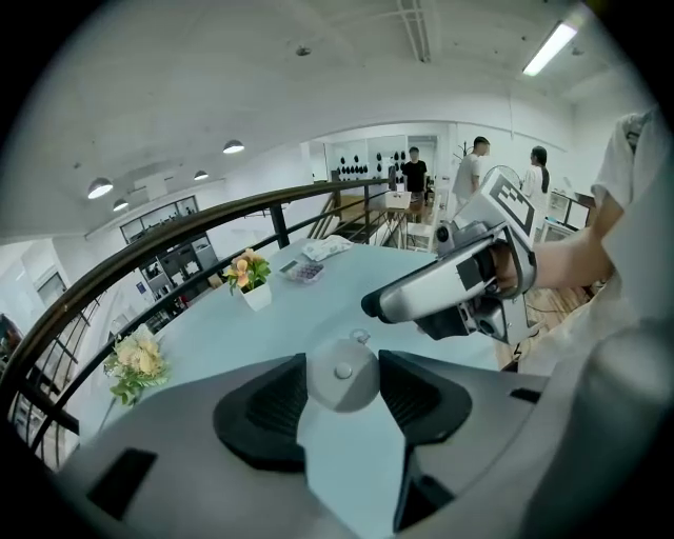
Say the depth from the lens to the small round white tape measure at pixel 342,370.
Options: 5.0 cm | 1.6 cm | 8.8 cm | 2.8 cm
8.8 cm
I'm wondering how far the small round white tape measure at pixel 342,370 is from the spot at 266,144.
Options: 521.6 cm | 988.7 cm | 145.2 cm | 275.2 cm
521.6 cm
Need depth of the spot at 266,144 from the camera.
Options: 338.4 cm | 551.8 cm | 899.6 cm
338.4 cm
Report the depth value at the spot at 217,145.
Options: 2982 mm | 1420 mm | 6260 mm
2982 mm
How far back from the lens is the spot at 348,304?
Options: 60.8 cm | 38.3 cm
38.3 cm
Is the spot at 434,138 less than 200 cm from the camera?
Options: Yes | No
No
